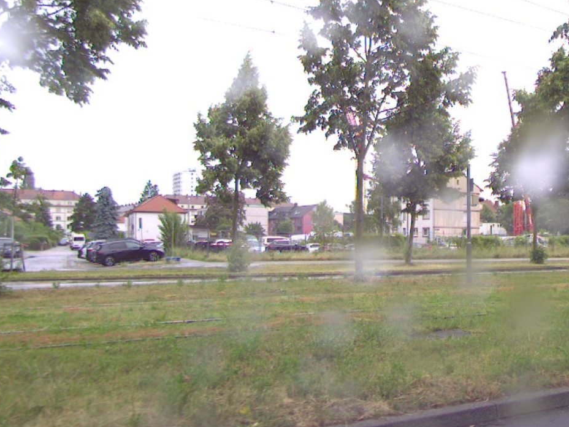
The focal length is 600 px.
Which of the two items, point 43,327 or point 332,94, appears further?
point 332,94

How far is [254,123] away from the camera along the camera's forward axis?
1072 inches

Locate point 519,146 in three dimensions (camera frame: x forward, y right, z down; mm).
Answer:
(36801, 14916, -4088)

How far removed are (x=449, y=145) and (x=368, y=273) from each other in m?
16.6

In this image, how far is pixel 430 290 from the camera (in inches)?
492

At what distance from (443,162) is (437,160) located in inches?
15.6

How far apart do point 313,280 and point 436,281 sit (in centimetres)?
320

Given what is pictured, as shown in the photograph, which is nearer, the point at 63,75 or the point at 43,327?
the point at 43,327

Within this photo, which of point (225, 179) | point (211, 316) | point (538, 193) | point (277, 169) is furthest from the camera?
point (538, 193)

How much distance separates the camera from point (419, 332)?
25.0 ft

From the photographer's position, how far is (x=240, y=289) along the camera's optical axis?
42.8 feet

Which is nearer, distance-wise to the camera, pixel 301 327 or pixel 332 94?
pixel 301 327

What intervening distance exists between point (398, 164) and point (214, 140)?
35.7ft

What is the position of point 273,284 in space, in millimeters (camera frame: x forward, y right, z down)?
(14713, -226, 1640)

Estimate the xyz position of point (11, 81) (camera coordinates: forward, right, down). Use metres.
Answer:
(15.28, -6.32, -2.97)

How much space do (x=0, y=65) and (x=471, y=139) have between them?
79.2 feet

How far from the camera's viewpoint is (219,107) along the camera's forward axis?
30.2 metres

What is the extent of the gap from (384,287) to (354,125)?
22.0ft

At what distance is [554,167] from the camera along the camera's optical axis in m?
36.8

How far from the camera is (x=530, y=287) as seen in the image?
1332 cm

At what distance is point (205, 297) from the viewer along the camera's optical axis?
36.8 feet

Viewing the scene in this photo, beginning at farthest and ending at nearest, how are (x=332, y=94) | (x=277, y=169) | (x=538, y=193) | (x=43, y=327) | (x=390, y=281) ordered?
(x=538, y=193)
(x=277, y=169)
(x=332, y=94)
(x=390, y=281)
(x=43, y=327)

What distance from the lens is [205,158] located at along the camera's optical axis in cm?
2804
